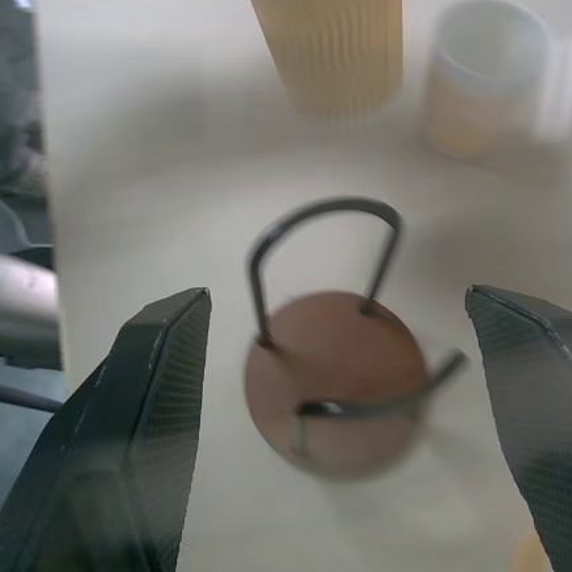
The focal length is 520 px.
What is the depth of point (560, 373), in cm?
7.0
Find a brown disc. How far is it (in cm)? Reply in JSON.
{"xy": [332, 353], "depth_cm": 30.4}
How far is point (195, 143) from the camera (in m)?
0.382
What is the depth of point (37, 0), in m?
0.448
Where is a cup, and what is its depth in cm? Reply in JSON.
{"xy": [490, 44], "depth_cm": 34.1}
